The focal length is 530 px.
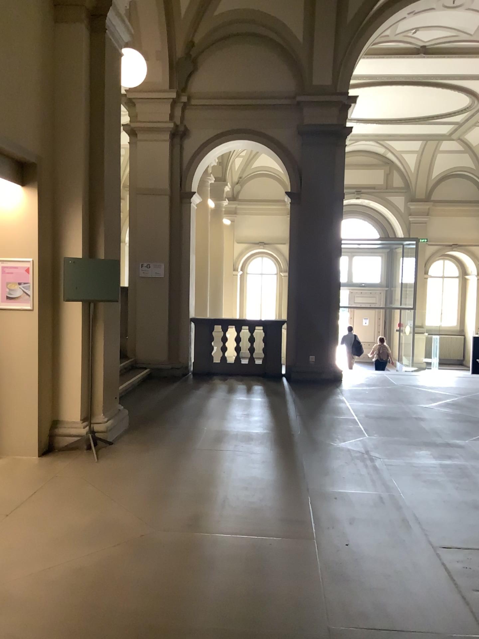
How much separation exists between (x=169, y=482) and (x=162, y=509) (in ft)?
1.72

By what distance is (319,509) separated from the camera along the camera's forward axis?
377 centimetres

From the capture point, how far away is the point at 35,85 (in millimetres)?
4730

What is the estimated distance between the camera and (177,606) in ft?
8.43

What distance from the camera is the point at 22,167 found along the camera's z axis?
4.62 meters

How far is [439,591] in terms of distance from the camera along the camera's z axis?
9.10 feet

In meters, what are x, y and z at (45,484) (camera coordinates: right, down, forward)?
(-1.50, 1.33, 4.12)

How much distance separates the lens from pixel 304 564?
301cm

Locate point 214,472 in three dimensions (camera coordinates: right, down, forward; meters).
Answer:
(-0.20, 1.34, 4.47)

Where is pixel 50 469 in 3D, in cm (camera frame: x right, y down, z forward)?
(-159, 132, 449)

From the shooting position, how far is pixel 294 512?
146 inches

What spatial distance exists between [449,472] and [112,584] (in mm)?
3046

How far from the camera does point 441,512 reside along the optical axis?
375cm

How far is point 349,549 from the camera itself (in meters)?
3.19

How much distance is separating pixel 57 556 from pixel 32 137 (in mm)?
3493
